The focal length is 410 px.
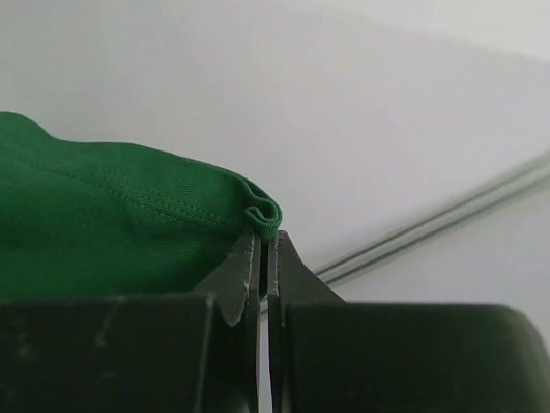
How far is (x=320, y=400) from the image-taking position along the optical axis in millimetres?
32

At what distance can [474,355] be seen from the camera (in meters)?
0.033

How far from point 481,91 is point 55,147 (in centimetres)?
52.6

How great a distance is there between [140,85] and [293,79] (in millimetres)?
201

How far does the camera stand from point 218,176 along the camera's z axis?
6.17 inches

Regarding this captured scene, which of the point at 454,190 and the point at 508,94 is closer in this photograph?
the point at 508,94

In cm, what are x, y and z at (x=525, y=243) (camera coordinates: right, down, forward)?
(37.6, 5.5, 60.6)

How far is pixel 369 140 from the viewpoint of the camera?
0.565m

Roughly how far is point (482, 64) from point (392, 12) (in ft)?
0.451

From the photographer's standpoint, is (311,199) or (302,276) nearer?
(302,276)

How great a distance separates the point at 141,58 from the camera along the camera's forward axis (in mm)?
502

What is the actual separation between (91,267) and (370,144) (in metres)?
0.467

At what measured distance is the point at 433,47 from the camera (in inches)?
19.65

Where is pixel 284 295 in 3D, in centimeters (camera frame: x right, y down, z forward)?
(0.2, 1.8, 8.6)

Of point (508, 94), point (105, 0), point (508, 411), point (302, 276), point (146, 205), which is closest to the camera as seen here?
point (508, 411)

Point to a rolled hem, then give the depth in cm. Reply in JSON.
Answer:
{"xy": [171, 188], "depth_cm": 15.4}

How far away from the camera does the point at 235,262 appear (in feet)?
0.352

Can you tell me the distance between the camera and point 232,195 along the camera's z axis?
15.4 cm
